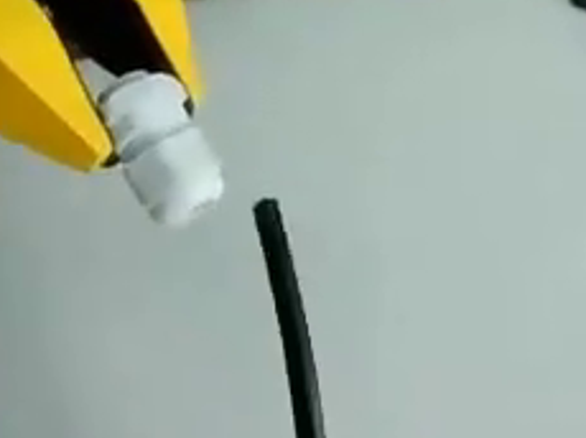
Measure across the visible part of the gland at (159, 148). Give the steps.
Actual size ≈ 1.8 cm
Edge pixels: (121, 167), (199, 129)
Size in the image = √((199 - 121)² + (167 - 129)²) = 87 px
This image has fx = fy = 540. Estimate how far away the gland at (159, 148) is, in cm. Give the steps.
Depth = focal length × actual size / size in the image = 540 × 1.8 / 87 = 11.2 cm
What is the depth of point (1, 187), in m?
0.34
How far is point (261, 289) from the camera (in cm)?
29.4
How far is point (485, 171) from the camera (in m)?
0.40
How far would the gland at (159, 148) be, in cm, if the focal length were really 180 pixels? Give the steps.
Depth = focal length × actual size / size in the image = 180 × 1.8 / 87 = 3.7 cm
